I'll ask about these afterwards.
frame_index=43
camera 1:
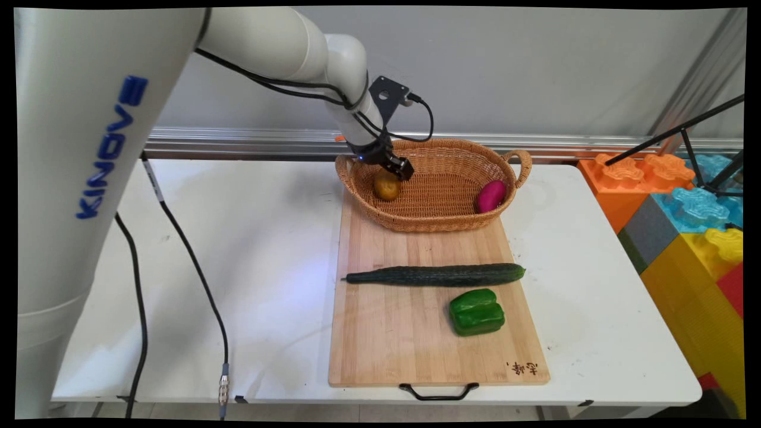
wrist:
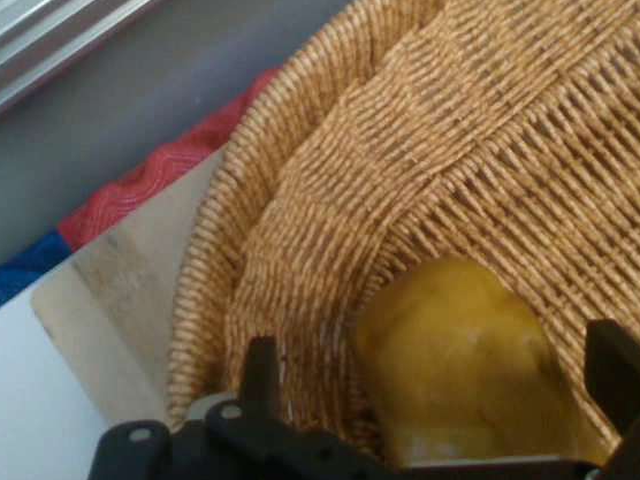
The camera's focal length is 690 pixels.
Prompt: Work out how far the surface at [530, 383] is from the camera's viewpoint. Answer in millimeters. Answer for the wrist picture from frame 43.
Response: In camera coordinates, the surface at [530, 383] has a depth of 186 millimeters.

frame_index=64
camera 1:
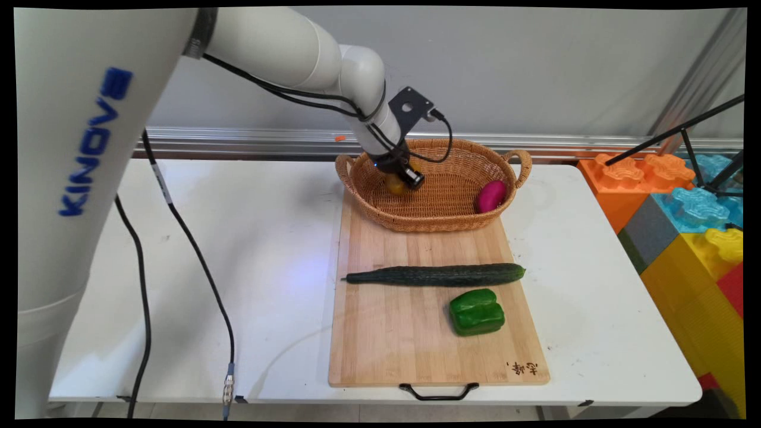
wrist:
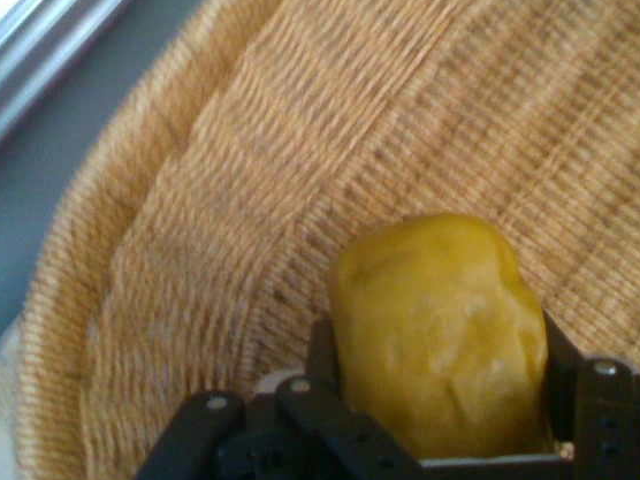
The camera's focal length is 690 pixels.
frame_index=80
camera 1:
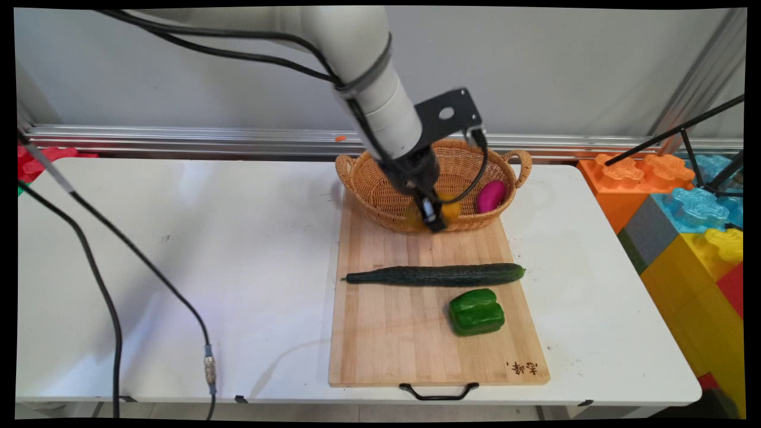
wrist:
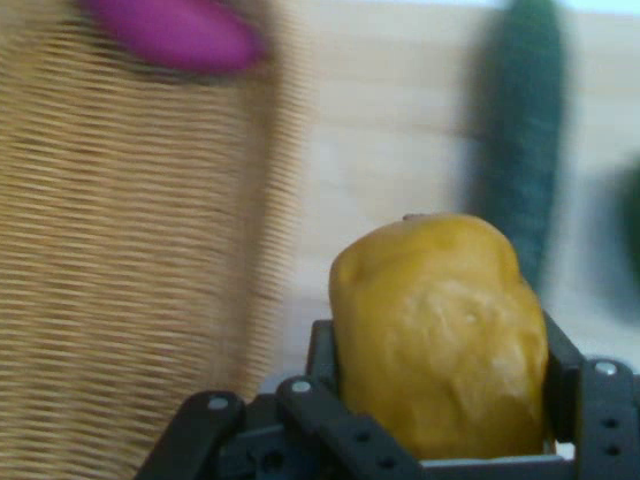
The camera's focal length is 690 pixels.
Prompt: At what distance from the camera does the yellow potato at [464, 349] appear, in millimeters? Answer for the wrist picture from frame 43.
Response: The yellow potato at [464, 349] sits 189 millimeters from the camera.

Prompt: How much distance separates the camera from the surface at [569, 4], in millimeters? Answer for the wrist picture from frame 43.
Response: The depth of the surface at [569, 4] is 246 millimeters.

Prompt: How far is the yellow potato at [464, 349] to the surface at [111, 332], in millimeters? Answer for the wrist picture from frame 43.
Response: The segment joining the yellow potato at [464, 349] and the surface at [111, 332] has a length of 129 millimeters.

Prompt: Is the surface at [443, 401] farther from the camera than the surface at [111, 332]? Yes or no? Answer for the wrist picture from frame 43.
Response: no

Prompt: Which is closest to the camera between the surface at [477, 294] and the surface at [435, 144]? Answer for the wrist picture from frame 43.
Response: Of the surface at [477, 294] and the surface at [435, 144], the camera is closer to the surface at [477, 294].

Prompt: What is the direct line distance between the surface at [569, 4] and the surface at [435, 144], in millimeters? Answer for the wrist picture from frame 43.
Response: Between the surface at [569, 4] and the surface at [435, 144], the distance is 68 millimeters.

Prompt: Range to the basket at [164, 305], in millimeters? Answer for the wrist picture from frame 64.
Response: The range from the camera to the basket at [164, 305] is 231 millimeters.

